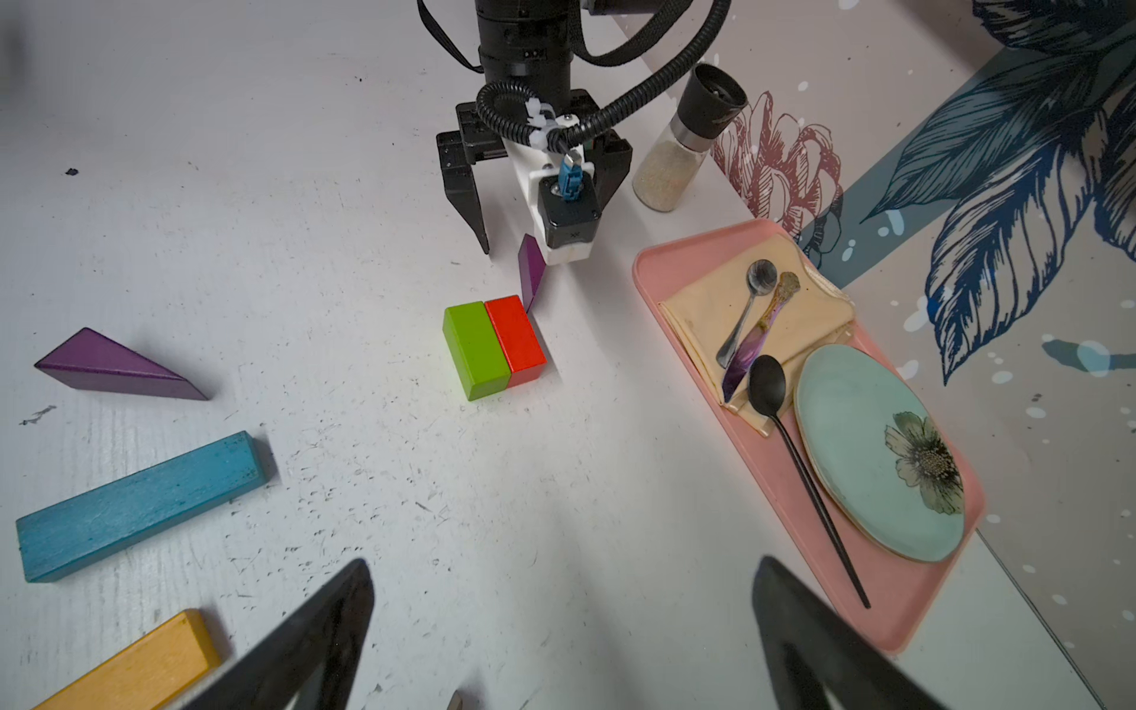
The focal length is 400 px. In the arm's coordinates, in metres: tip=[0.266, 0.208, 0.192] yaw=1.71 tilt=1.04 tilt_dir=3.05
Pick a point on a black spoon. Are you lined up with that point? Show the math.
Black spoon: pixel (767, 376)
Spot straight below the gripper: (460, 593)
Offset right in the picture ~ 0.260 m
Offset up in the picture ~ 0.172 m
Picture right, in the arm's axes = (cos(yaw), sin(yaw)) = (cos(1.71), sin(1.71)) = (-0.139, 0.990)
Picture up, in the arm's axes = (-sin(yaw), cos(yaw)) = (-0.990, -0.139)
Move = offset right * picture right + offset up * picture up = 0.260 * (-0.139, 0.990) + 0.172 * (-0.990, -0.139) = (-0.206, 0.233) m
Goal = tip + move = (0.266, 0.208) + (-0.206, 0.233) = (0.060, 0.441) m
Distance to move = sqrt((-0.206)**2 + 0.233**2) = 0.311 m
Lined up (within 0.02 m)? 0.311 >= 0.02, so no
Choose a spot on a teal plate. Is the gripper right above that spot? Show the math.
Teal plate: pixel (885, 469)
Spot straight below the gripper: (460, 593)
Offset right in the picture ~ 0.395 m
Offset up in the picture ~ 0.104 m
Picture right, in the arm's axes = (cos(yaw), sin(yaw)) = (cos(1.71), sin(1.71)) = (-0.139, 0.990)
Picture up, in the arm's axes = (-sin(yaw), cos(yaw)) = (-0.990, -0.139)
Move = offset right * picture right + offset up * picture up = 0.395 * (-0.139, 0.990) + 0.104 * (-0.990, -0.139) = (-0.158, 0.377) m
Goal = tip + move = (0.266, 0.208) + (-0.158, 0.377) = (0.108, 0.585) m
Distance to move = sqrt((-0.158)**2 + 0.377**2) = 0.409 m
Lined up (within 0.02 m)? 0.409 >= 0.02, so no
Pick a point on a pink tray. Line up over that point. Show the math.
Pink tray: pixel (901, 583)
Spot straight below the gripper: (460, 593)
Offset right in the picture ~ 0.376 m
Offset up in the picture ~ 0.012 m
Picture right, in the arm's axes = (cos(yaw), sin(yaw)) = (cos(1.71), sin(1.71)) = (-0.139, 0.990)
Picture up, in the arm's axes = (-sin(yaw), cos(yaw)) = (-0.990, -0.139)
Move = offset right * picture right + offset up * picture up = 0.376 * (-0.139, 0.990) + 0.012 * (-0.990, -0.139) = (-0.064, 0.371) m
Goal = tip + move = (0.266, 0.208) + (-0.064, 0.371) = (0.202, 0.579) m
Distance to move = sqrt((-0.064)**2 + 0.371**2) = 0.376 m
Lined up before the move (within 0.02 m)? 0.376 >= 0.02, so no
